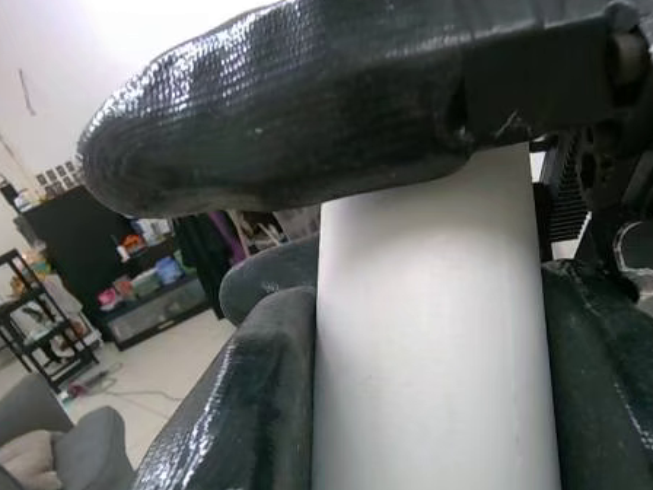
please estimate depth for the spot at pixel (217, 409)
6.5 centimeters
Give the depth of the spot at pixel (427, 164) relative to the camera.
7.0 centimeters
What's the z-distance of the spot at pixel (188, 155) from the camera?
6.8 centimeters
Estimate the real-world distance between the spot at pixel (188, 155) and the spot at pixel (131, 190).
1.1 centimeters
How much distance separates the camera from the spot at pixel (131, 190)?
7.4 centimeters
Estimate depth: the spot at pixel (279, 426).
6.5 centimeters
